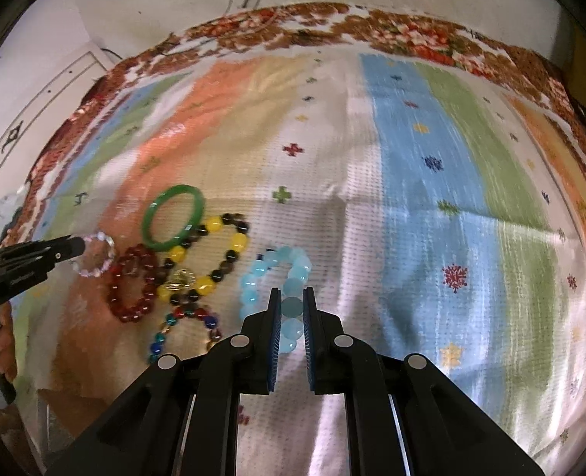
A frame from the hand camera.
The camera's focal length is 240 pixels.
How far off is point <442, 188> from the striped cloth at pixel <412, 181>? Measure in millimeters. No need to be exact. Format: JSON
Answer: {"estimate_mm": 31}
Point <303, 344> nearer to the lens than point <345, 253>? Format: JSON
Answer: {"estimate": true}
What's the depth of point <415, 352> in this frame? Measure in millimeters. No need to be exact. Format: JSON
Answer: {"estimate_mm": 126}
